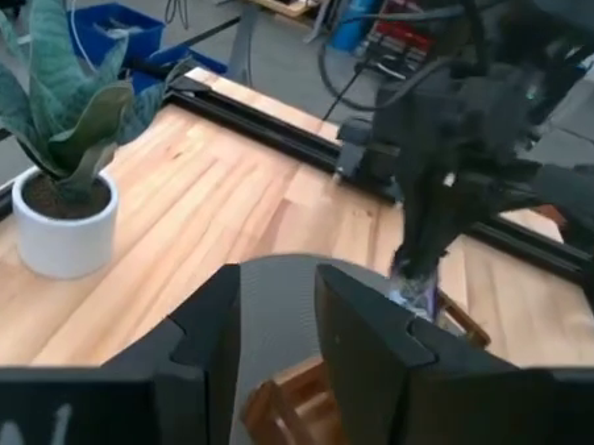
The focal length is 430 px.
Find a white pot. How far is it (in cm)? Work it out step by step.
Pixel: (66, 246)
Endpoints: (16, 220), (113, 228)
Apparent size = √((113 - 16)² + (228 - 220)²) = 97 px
Actual size ≈ 8.5 cm
Depth = focal length · actual size / apparent size = 430 · 8.5 / 97 = 37.7 cm
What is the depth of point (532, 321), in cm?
56.0
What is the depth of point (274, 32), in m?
4.15
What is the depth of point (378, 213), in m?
0.66
